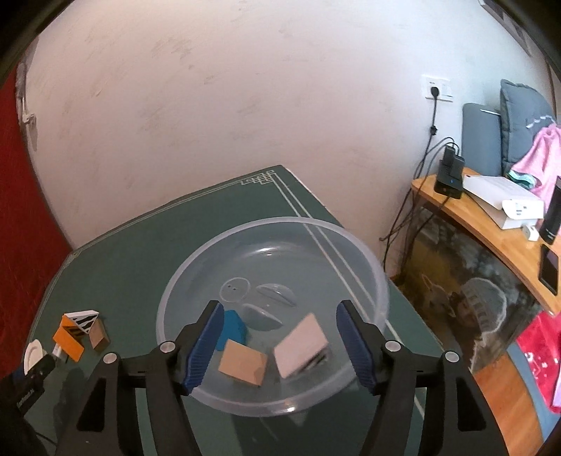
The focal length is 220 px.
Checking the point at (425,172) against the point at (413,133), the farther from the camera turns out to be the point at (425,172).
distance from the point at (340,197) to the point at (326,78) is roughly 35.9cm
The depth of the point at (201,134) is 46.2cm.
Looking at the point at (147,206) and the point at (326,78), the camera sits closer to the point at (326,78).
The distance between the lens and the point at (372,102) is 47.8cm.
The distance between the lens and the point at (340,197) is 63.7cm.
